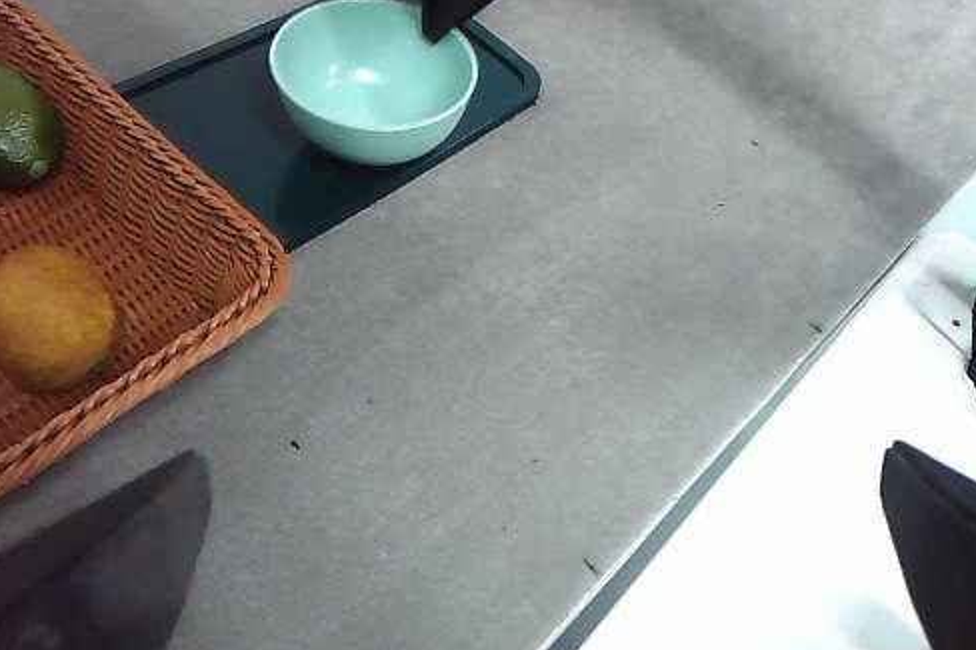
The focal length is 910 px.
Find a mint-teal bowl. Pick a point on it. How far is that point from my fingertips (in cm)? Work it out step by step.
Where the fingertips would meet: pixel (556, 471), depth ≈ 12.3 cm
Mint-teal bowl: pixel (377, 93), depth ≈ 60.3 cm
Forward = object depth - fingertip depth = 60.3 - 12.3 = 48.0 cm
Right of the fingertips ≈ -11.5 cm
Down from the fingertips ≈ -13.6 cm
Total distance = √(forward² + right² + down²) = √(48.0² + (-11.5)² + (-13.6)²) = 51.2 cm
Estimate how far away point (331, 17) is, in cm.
57.9
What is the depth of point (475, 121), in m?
0.617
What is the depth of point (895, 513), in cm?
11.8
